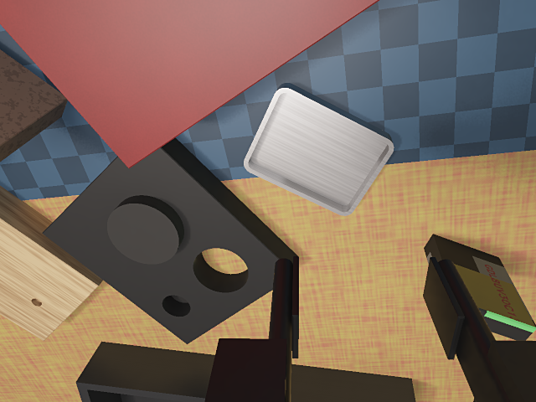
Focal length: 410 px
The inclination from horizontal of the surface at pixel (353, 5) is 0°.
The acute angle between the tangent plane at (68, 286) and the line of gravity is 90°.
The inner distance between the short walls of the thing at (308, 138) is 7 centimeters.
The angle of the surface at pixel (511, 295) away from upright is 0°.
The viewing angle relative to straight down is 31°.
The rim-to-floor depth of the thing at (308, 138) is 1 centimeter.
